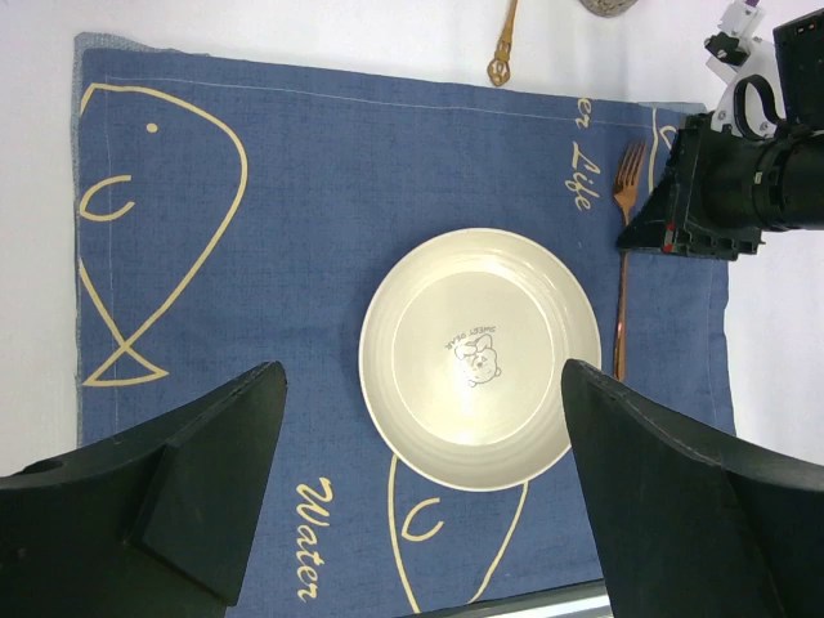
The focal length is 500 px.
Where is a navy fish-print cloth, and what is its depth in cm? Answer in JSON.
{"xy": [285, 258], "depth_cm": 36.6}
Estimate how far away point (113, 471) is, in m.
0.071
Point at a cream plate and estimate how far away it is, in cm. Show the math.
Location: (479, 359)
Edge pixels: (430, 478), (521, 237)
Size in the image = √((521 - 430)² + (478 - 237)²) = 258 px
True size ≈ 19.6 cm
Distance = focal length × true size / size in the image = 500 × 19.6 / 258 = 38.0 cm
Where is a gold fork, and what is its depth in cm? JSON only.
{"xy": [625, 258], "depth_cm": 44.7}
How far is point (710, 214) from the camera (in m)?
0.345
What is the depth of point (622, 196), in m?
0.448
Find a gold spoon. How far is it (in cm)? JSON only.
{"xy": [502, 44], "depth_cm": 42.6}
